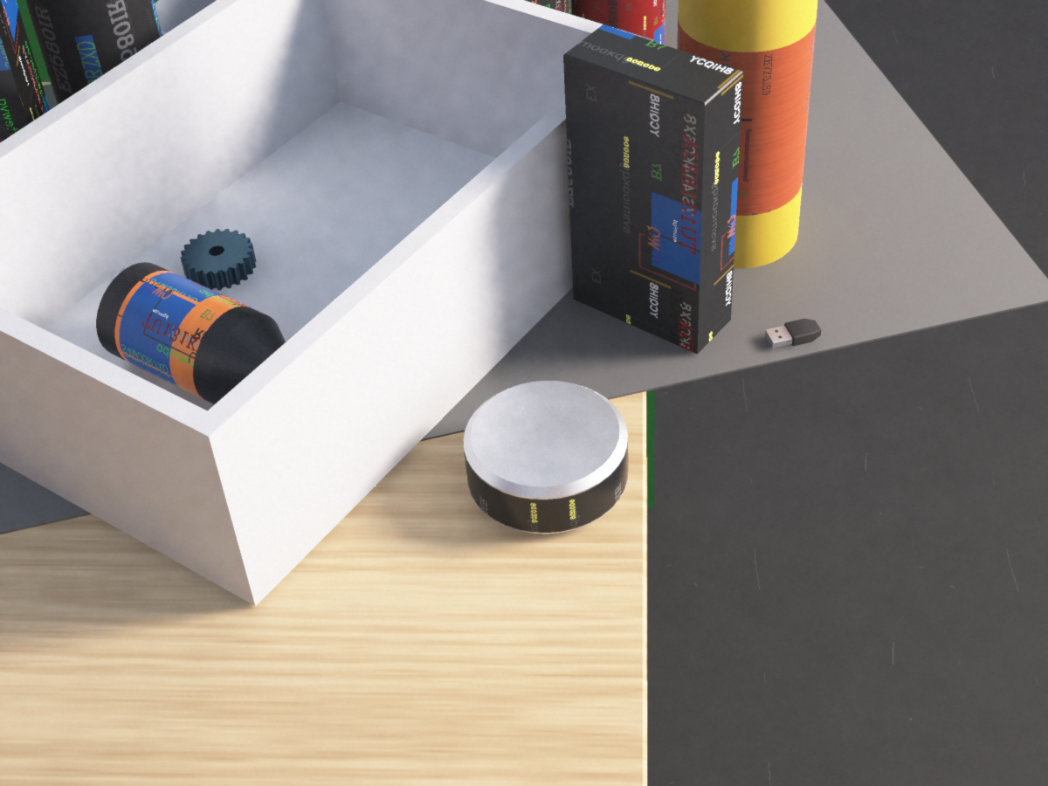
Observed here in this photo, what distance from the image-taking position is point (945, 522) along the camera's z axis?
6.109 feet

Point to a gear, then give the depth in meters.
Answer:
(218, 258), 0.952 meters

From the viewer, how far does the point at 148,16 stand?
977mm

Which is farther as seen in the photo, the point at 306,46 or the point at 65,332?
the point at 306,46

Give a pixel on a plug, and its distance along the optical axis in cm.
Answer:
[793,333], 88.8 cm

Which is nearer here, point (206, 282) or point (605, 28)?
point (605, 28)

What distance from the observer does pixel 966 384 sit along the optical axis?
2029mm

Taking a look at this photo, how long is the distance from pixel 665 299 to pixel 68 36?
402 millimetres

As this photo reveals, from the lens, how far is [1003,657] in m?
1.718

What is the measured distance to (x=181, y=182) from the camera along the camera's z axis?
988 millimetres

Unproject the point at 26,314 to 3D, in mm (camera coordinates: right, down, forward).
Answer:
(-292, -46, 919)

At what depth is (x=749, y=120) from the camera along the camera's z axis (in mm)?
870

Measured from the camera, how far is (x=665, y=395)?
6.709 feet

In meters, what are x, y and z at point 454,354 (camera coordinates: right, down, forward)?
(-0.038, -0.021, 0.850)

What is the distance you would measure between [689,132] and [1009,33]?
2.033 m

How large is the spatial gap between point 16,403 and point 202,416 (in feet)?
0.485

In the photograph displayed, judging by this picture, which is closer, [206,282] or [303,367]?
[303,367]

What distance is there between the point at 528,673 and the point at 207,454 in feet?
0.598

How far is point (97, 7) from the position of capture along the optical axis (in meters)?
0.945
